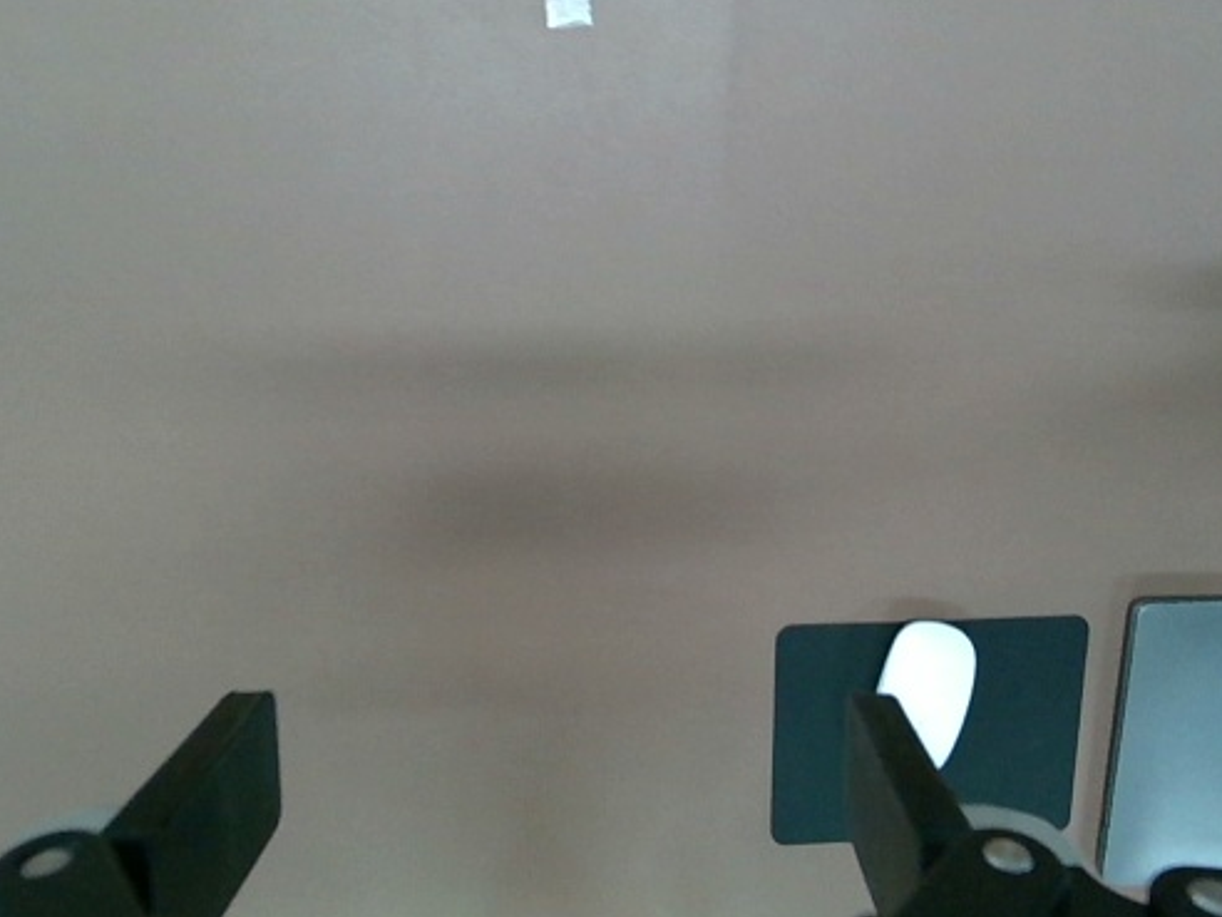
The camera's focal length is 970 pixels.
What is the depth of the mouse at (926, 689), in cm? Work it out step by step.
True span ≈ 6.1 cm
Opposite edges: (883, 675), (970, 704)
Span in the image = √((970 - 883)² + (704 - 675)²) = 92 px
Depth = focal length × true span / span in the image = 970 × 6.1 / 92 = 64.3 cm
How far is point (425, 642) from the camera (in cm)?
60.9
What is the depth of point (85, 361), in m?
0.563
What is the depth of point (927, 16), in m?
0.543
